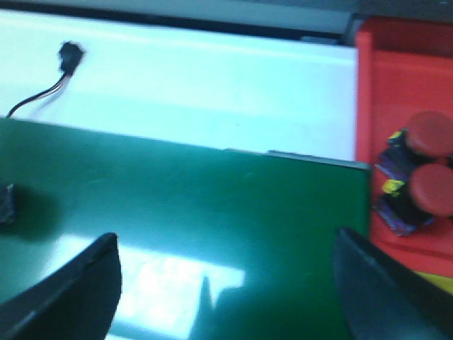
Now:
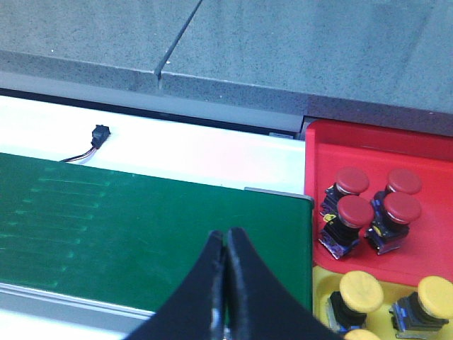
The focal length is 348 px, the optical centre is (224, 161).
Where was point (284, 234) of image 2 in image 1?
[328, 229]
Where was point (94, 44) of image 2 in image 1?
out of view
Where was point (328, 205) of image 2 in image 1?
[391, 161]
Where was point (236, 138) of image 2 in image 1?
[256, 49]
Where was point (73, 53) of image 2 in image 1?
out of view
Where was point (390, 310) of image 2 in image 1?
out of view
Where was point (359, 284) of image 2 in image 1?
hidden
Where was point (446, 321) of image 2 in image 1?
out of view
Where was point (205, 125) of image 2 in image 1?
[212, 29]
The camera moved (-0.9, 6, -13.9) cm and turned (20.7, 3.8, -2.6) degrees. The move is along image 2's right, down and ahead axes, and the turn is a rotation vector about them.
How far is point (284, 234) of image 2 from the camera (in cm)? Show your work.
Match in image 1: (328, 229)
Lens distortion: small
Without the rotation = (328, 229) rotated by (-20.7, -3.8, 2.6) degrees = (310, 379)
Parallax in y = 379 - 234 = 145 px
Pixels from centre = 379 - 161 = 218 px
Depth = (focal length * move down - pixels from centre * move ahead) / parallax = (348 * 6 - 218 * (-13.9)) / 145 = (2088 - (-3030.2)) / 145 = 5118.2 / 145 = 35.3 cm
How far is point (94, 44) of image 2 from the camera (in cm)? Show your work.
Match in image 1: out of view, so can't triangulate
Estimated depth ≈ 55.8 cm
